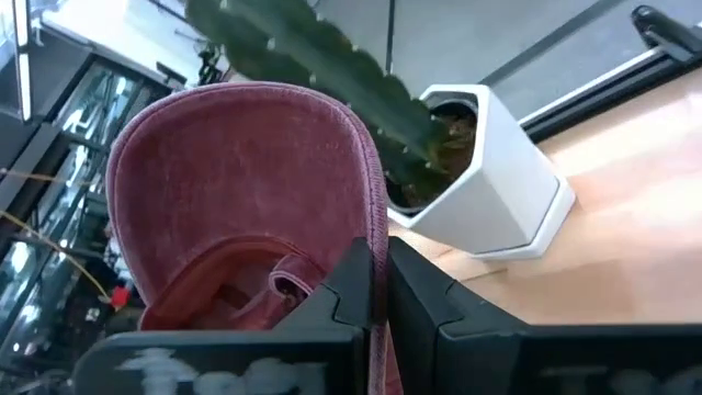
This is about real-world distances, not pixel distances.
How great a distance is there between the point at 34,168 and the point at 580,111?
4973 millimetres

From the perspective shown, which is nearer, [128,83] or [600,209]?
[600,209]

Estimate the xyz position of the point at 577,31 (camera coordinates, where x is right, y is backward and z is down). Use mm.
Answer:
(960, -1479, -694)

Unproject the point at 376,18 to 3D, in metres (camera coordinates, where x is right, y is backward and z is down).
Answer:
(0.246, -3.127, -1.572)

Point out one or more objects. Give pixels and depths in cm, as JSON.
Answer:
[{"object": "brim", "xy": [264, 209], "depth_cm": 18.4}]

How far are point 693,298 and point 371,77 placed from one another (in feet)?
0.901

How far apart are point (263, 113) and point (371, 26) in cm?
335.1

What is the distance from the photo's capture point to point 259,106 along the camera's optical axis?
15.9cm

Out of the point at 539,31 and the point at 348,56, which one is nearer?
the point at 348,56

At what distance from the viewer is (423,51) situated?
2.359 metres

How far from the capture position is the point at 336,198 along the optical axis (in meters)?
0.156

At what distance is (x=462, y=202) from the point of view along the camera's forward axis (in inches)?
10.95

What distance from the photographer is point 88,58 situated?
4.088 meters

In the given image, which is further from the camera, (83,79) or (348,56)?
(83,79)

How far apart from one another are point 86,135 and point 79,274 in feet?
5.156

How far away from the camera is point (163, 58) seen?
422.8 centimetres

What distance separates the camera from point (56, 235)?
3.782 m

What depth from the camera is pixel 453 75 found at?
2.015m
